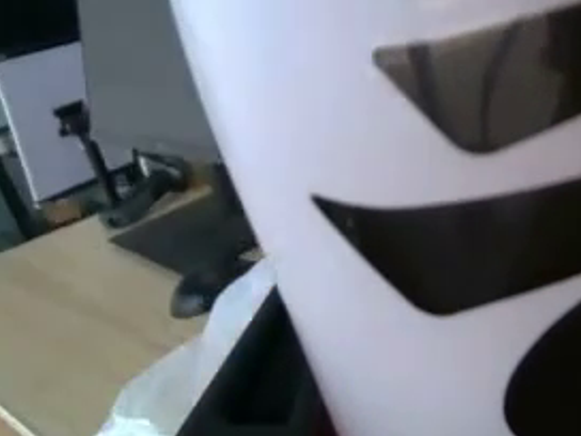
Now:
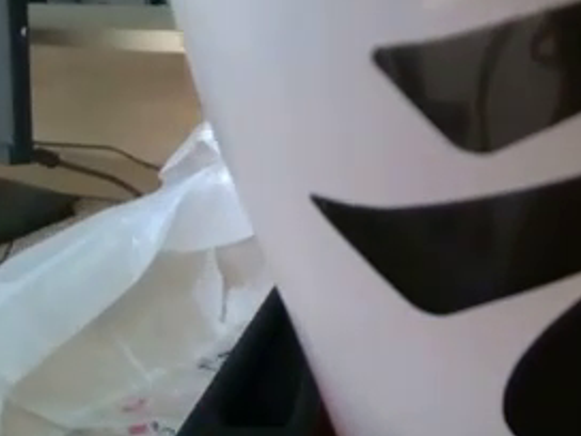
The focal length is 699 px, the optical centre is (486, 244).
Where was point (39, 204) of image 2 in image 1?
hidden
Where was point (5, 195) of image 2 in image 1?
hidden
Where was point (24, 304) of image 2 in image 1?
hidden
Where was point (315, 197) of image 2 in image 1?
on the gripper
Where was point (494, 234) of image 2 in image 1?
on the gripper
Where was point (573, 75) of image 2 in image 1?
on the gripper
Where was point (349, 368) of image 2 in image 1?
on the gripper
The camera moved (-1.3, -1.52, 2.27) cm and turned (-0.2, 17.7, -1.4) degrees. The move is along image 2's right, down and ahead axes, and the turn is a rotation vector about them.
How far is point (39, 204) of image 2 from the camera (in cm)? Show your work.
Same point in image 1: hidden, so can't triangulate
Depth: about 64.6 cm
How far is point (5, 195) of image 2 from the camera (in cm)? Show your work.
Same point in image 1: hidden, so can't triangulate
Depth: about 66.7 cm
